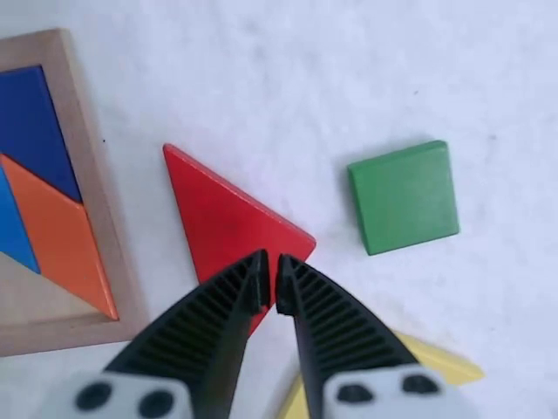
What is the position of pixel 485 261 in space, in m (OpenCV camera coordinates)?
(0.080, 0.021, 0.160)

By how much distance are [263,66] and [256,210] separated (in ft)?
0.172

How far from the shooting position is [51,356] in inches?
6.98

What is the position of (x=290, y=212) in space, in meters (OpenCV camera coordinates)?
(0.001, 0.001, 0.157)

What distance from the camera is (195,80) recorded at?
14.5 centimetres

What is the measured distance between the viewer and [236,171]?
153 millimetres

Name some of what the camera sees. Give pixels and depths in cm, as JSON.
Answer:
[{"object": "red triangle", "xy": [228, 218], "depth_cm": 14.9}, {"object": "green square", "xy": [404, 196], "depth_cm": 14.4}]

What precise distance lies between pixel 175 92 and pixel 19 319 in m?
0.120

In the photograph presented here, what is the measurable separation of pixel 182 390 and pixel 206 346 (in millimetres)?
17

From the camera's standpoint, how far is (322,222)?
0.158 meters

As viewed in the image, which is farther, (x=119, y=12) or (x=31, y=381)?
(x=31, y=381)

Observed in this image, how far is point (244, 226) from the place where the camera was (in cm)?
15.0

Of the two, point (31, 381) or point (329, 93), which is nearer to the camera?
point (329, 93)

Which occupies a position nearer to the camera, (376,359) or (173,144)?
(376,359)

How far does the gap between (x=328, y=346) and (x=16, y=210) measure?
0.130 m

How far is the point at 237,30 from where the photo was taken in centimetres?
14.0

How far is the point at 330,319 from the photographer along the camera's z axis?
0.099 metres

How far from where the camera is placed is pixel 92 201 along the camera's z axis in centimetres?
14.8
